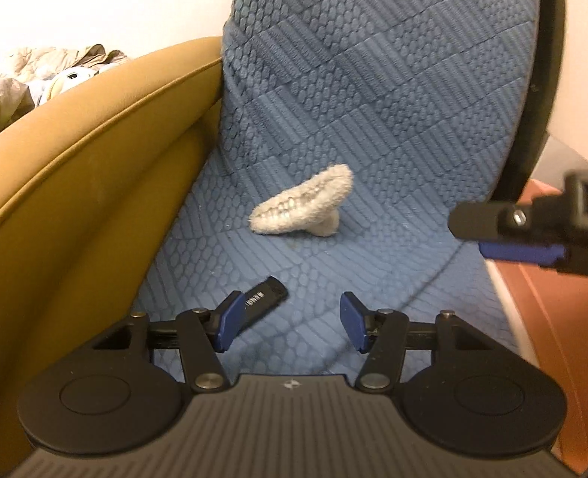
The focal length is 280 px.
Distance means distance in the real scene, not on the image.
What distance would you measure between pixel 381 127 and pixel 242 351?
266mm

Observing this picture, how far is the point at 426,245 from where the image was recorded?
31.3cm

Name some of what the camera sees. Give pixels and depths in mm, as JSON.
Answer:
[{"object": "small black usb stick", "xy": [265, 292], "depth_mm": 227}, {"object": "blue textured cushion", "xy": [367, 260], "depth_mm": 284}]

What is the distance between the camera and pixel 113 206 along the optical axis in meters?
0.151

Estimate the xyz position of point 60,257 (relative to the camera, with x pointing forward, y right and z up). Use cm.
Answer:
(10.1, -11.5, -0.9)

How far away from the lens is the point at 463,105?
251 millimetres

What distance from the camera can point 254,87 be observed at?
0.259 meters

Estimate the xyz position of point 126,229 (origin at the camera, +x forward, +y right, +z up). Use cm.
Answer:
(17.9, -12.4, 0.7)

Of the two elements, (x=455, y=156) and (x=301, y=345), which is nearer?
(x=301, y=345)

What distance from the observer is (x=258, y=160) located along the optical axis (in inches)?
11.24

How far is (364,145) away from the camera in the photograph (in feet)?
0.980

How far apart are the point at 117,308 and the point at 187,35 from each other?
2.275ft

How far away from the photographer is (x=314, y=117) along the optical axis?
0.931 ft

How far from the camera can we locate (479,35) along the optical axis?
0.196 metres

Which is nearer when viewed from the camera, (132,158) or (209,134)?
(132,158)

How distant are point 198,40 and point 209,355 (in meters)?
0.342

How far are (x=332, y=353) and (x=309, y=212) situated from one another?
0.428 ft

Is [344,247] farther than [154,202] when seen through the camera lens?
Yes
